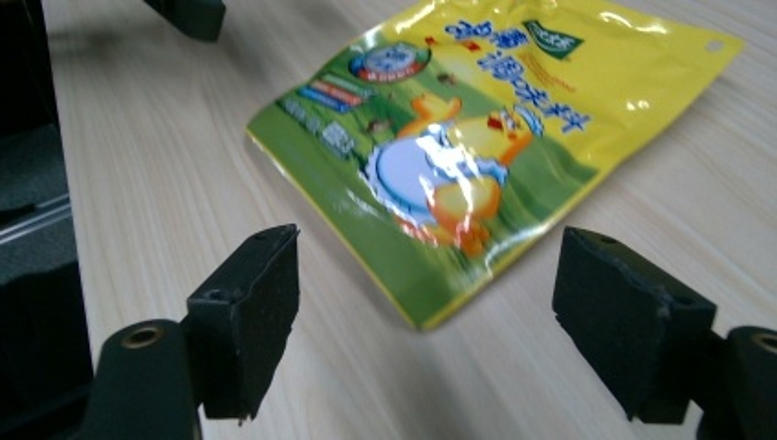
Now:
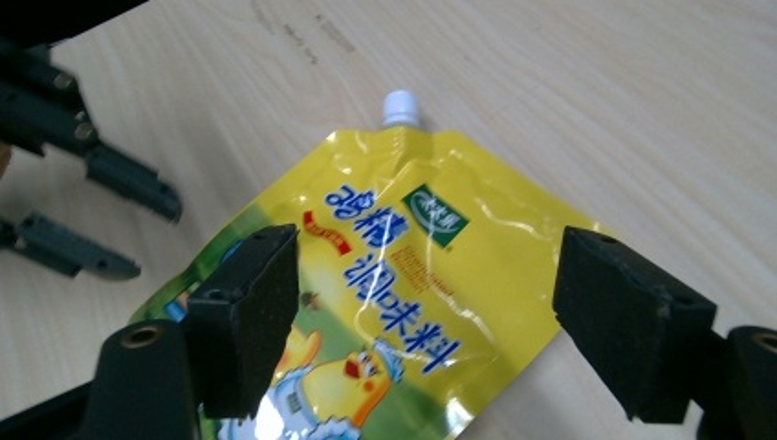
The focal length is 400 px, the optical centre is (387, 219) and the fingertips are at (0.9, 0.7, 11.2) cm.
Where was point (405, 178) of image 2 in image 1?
[518, 15]
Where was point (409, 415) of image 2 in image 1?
[552, 163]
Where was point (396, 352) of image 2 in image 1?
[535, 115]
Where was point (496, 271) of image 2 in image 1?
[615, 74]
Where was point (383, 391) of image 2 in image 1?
[527, 140]
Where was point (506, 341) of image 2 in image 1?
[634, 119]
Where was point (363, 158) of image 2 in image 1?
[476, 5]
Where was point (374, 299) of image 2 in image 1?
[508, 80]
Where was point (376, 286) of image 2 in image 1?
[508, 72]
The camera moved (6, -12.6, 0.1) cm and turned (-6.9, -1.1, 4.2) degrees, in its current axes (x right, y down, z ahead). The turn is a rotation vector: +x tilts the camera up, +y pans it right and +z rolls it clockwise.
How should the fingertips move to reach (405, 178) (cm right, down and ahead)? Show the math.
In image 1: (518, 15)
Lens distortion: small
With the camera's turn undone = (518, 15) rotated by (6.9, 1.1, -4.2) degrees = (518, -62)
Disparity in y = -62 - 178 = -240 px
Pixels from centre = -62 - 219 = -281 px
Depth = (focal length · move down - pixels from centre · move ahead) / disparity = (400 · (-12.6) - (-281) · 0.1) / (-240) = (-5040 - (-28.1)) / (-240) = -5011.9 / (-240) = 20.9 cm
Right of the camera = (x - centre x) · depth / focal length = (405 - 387) · 20.9 / 400 = 0.9 cm
Down from the camera = (y - centre y) · depth / focal length = (178 - 219) · 20.9 / 400 = -2.1 cm
Offset = (right, down, depth) - fingertips = (0.9, -2.1, 20.9) - (0.9, 0.7, 11.2) = (0.0, -2.8, 9.7) cm
Between the fingers? no
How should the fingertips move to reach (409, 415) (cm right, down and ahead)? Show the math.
In image 1: (552, 163)
Lens distortion: small
With the camera's turn undone = (552, 163) rotated by (6.9, 1.1, -4.2) degrees = (559, 99)
Disparity in y = 99 - 415 = -316 px
Pixels from centre = 99 - 219 = -120 px
Depth = (focal length · move down - pixels from centre · move ahead) / disparity = (400 · (-12.6) - (-120) · 0.1) / (-316) = (-5040 - (-12)) / (-316) = -5028 / (-316) = 15.9 cm
Right of the camera = (x - centre x) · depth / focal length = (409 - 387) · 15.9 / 400 = 0.9 cm
Down from the camera = (y - centre y) · depth / focal length = (415 - 219) · 15.9 / 400 = 7.8 cm
Offset = (right, down, depth) - fingertips = (0.9, 7.8, 15.9) - (0.9, 0.7, 11.2) = (0.0, 7.1, 4.7) cm
Between the fingers? no
